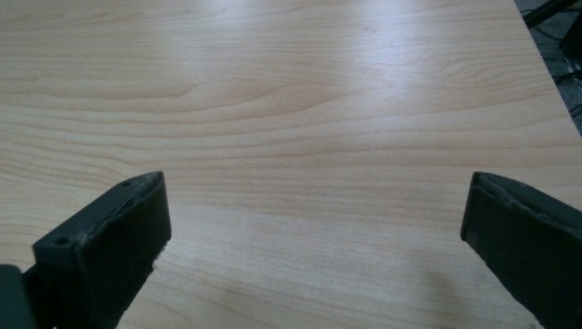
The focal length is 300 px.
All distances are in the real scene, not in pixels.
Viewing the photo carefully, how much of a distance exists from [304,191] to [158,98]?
0.118 metres

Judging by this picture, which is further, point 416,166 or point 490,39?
point 490,39

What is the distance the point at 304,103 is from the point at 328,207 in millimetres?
68

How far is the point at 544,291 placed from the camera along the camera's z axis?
0.064 metres

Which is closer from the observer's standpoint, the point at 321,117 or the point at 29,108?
the point at 321,117

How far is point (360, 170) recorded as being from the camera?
138 millimetres

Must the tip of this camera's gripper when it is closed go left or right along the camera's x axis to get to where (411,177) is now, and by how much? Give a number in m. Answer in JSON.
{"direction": "right", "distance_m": 0.045}

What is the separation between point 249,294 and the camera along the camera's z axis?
11.1 cm

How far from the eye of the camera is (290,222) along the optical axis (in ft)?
0.414

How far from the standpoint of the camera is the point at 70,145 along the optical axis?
17.1cm

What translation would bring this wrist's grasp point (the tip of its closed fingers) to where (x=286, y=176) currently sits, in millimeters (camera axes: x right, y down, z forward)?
(-11, -1, 29)

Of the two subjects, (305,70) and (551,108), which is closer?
(551,108)

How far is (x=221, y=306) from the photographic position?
0.109 m

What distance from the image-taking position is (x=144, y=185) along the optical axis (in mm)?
78

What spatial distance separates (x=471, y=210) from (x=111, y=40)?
0.913 ft

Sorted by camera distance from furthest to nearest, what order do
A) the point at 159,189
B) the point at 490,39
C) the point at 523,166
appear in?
the point at 490,39 → the point at 523,166 → the point at 159,189

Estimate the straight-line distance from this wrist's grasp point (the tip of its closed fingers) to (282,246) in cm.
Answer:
3.0

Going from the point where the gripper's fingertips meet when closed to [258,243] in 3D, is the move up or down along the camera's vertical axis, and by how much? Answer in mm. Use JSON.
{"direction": "down", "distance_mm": 26}

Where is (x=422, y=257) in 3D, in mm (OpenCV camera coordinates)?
(49, 35, 112)

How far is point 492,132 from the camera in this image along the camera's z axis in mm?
142

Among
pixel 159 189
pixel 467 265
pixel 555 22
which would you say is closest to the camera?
pixel 159 189

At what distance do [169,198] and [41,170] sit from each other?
83 millimetres

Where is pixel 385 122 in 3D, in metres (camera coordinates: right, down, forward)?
(0.049, -0.021, 0.154)

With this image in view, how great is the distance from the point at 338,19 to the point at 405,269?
182mm

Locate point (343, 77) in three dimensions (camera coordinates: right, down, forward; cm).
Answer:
(3.2, -5.2, 17.9)

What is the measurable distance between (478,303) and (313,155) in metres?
0.087

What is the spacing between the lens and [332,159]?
0.471ft
